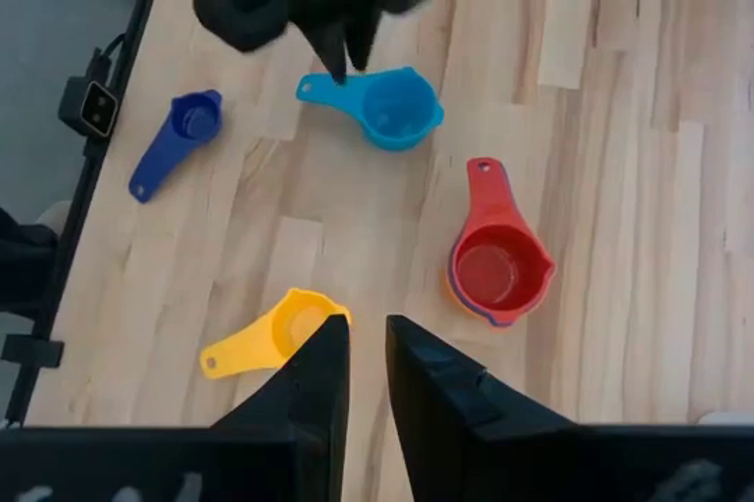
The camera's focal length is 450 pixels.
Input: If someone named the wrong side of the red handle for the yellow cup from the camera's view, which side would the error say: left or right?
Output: right
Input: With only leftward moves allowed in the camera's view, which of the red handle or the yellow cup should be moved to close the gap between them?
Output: the red handle
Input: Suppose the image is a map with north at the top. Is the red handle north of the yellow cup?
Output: yes
